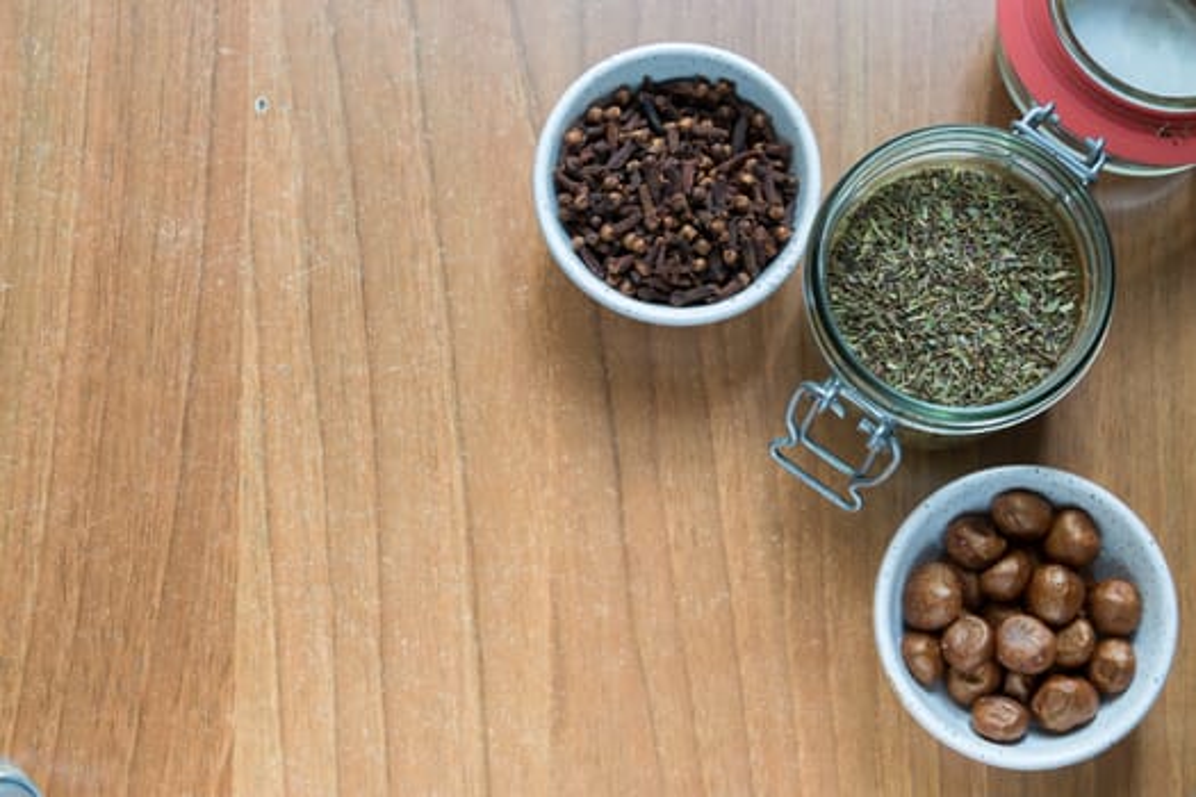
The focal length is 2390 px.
depth reading for the surface at (137,299) ... 78.8 centimeters
the white ceramic bowl near (1110,561) depth (from camera) ... 75.0 centimeters
measured depth of the glass jar near (894,404) ... 71.7 centimeters
distance between the white ceramic bowl near (1110,561) and the surface at (734,406) ... 12.9 centimeters
